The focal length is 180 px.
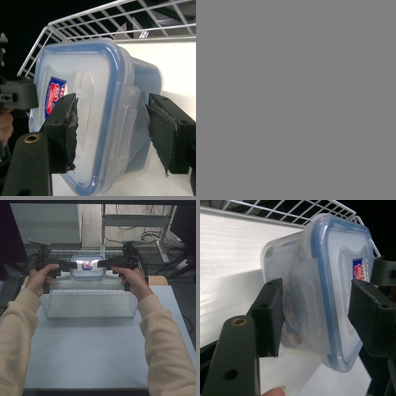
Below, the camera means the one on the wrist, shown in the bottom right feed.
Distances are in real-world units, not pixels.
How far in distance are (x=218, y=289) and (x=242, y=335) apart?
8.18 inches

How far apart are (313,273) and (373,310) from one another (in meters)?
0.044

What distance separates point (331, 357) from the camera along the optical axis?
0.129m

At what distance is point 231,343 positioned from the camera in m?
0.064

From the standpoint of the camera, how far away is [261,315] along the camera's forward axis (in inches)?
3.19

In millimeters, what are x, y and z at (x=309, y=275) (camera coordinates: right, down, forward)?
(8, -14, 114)

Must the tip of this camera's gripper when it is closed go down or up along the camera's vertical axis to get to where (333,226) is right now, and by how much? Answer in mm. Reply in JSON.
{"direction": "up", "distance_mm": 44}

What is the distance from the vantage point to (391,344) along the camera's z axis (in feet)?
0.264

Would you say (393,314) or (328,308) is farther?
(328,308)

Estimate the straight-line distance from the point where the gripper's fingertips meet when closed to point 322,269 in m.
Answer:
0.014

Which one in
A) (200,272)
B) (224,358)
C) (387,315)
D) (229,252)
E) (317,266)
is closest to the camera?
(224,358)

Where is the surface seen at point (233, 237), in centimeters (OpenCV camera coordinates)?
(-10.3, -9.7, 28.6)

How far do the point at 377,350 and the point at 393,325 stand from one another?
16 millimetres

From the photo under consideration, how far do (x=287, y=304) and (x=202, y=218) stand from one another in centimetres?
20.8

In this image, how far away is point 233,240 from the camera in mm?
286

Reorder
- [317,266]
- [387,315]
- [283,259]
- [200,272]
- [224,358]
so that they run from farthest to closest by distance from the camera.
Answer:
1. [200,272]
2. [283,259]
3. [317,266]
4. [387,315]
5. [224,358]

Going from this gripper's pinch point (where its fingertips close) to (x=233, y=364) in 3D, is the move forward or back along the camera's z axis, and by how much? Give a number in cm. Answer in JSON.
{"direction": "back", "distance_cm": 5.2}

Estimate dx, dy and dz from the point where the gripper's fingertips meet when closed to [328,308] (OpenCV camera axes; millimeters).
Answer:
(11, 11, 8)

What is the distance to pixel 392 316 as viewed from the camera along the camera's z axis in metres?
0.078

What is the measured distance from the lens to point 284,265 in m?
0.141

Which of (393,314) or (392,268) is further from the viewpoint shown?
(392,268)

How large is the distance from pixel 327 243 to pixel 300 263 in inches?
0.87

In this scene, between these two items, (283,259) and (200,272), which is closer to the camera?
(283,259)

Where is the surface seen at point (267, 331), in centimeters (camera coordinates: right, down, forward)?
(-1.4, 1.6, 8.3)

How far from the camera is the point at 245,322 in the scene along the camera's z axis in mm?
76

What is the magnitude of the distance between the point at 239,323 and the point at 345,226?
116 mm

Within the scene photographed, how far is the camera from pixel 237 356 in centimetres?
5.8
